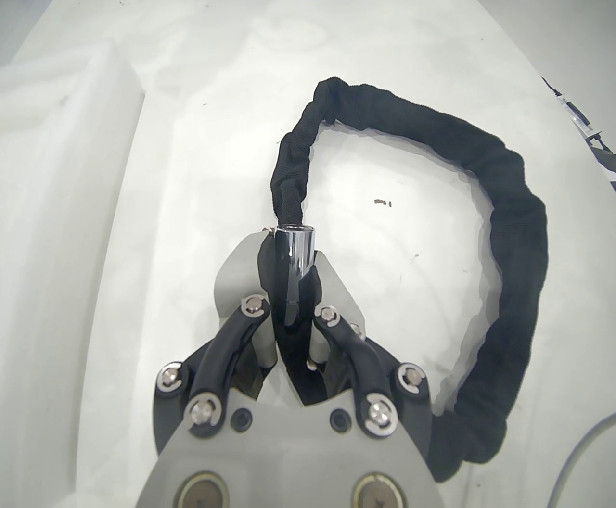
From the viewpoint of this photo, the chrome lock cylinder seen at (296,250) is 11.0 cm away.
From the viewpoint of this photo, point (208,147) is 17.0 cm away.
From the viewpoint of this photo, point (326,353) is 8.5 cm away.
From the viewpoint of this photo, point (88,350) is 12.5 cm away.
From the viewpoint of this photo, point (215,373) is 6.6 cm away.
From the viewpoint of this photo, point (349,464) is 5.0 cm away.
